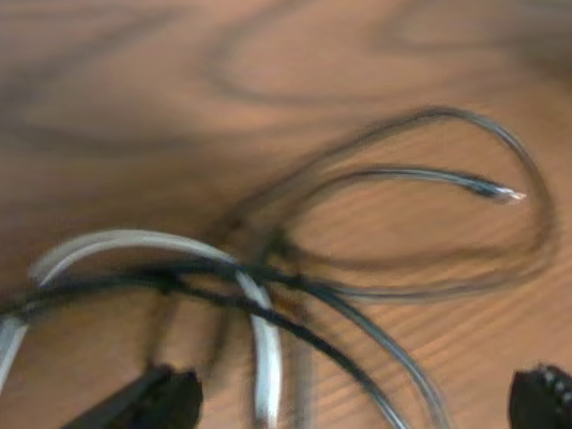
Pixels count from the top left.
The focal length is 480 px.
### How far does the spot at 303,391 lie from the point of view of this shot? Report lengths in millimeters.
203 mm

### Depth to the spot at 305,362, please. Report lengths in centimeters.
20.7 cm

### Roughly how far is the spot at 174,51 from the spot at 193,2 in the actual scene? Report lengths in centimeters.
3.2 cm

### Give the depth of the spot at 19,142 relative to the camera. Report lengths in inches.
8.3 in

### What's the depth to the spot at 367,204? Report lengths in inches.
9.4 in

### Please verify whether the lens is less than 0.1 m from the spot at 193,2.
No

